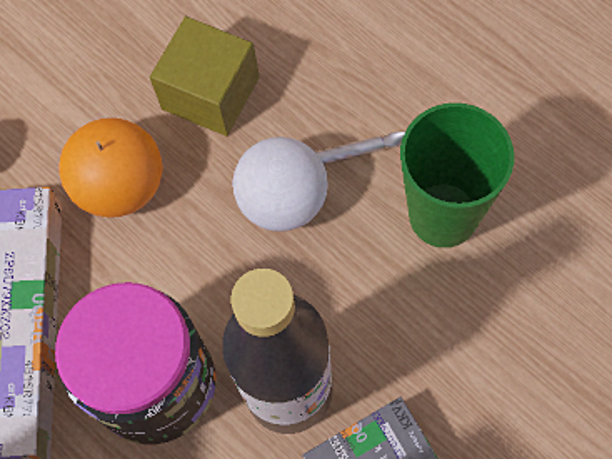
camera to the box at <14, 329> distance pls 725 millimetres
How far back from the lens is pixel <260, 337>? 538 millimetres
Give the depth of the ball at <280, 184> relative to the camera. 721 millimetres
